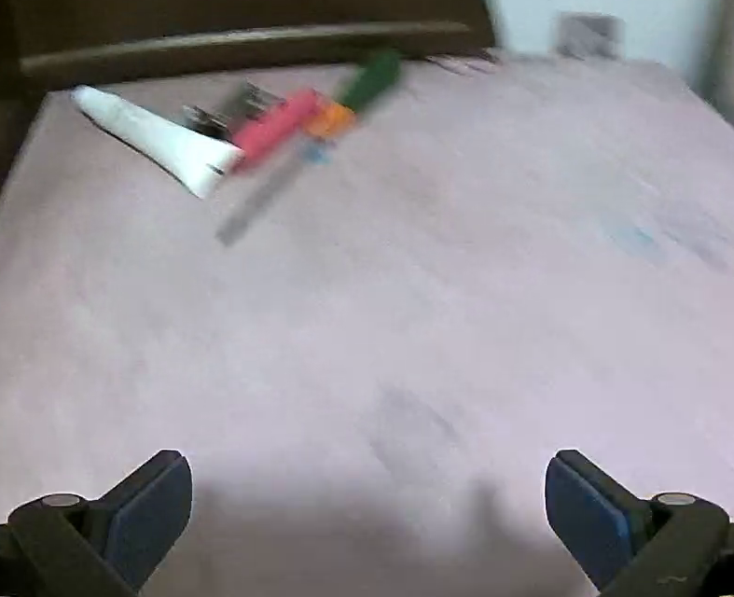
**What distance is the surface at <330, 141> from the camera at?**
The distance between the lens and the surface at <330, 141> is 392 mm.

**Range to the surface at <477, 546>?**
Seen from the camera, the surface at <477, 546> lies at a depth of 211 mm.

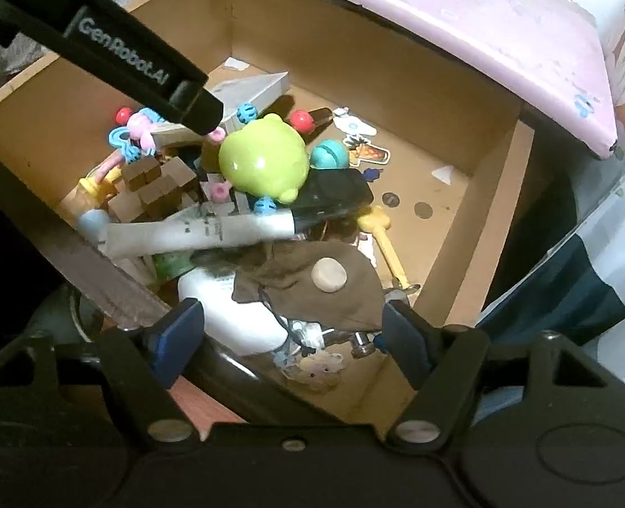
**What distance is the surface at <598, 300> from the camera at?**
The distance between the lens and the surface at <598, 300> is 316 mm.

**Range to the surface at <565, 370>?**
Seen from the camera, the surface at <565, 370> lies at a depth of 75 mm.

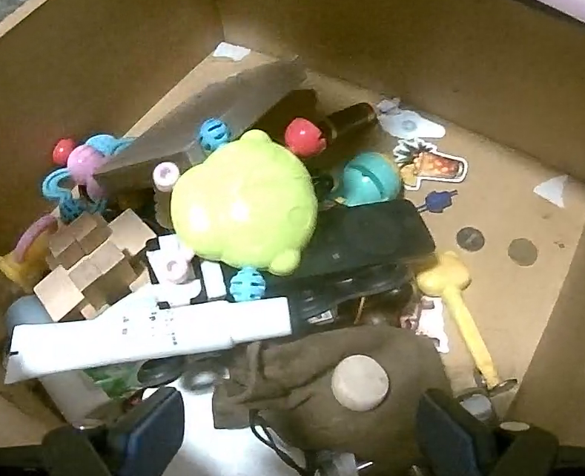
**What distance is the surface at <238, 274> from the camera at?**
The distance between the lens and the surface at <238, 274> is 248 mm.

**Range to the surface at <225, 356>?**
Seen from the camera, the surface at <225, 356> lies at a depth of 251 mm.

